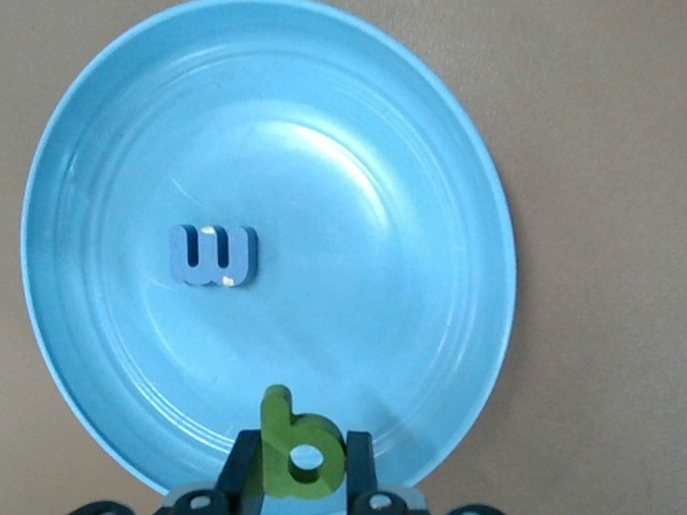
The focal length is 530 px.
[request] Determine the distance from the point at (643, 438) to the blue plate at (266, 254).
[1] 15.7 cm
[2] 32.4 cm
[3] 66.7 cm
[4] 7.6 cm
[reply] 1
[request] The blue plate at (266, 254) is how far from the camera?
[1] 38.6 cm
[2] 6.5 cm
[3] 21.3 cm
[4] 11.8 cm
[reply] 3
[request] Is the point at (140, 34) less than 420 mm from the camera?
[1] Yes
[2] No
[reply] 1
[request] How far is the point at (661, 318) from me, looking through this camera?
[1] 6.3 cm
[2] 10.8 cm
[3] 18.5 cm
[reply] 3
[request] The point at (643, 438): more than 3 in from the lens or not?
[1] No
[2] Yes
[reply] 2
